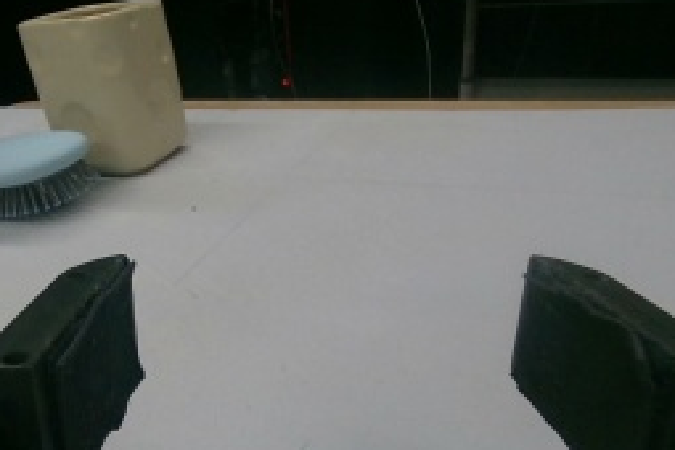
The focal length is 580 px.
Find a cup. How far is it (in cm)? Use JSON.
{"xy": [99, 54], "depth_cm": 36.7}
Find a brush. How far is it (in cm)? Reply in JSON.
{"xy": [17, 176], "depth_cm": 33.7}
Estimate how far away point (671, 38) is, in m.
1.355
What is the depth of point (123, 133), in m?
0.395
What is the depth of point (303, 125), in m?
0.472
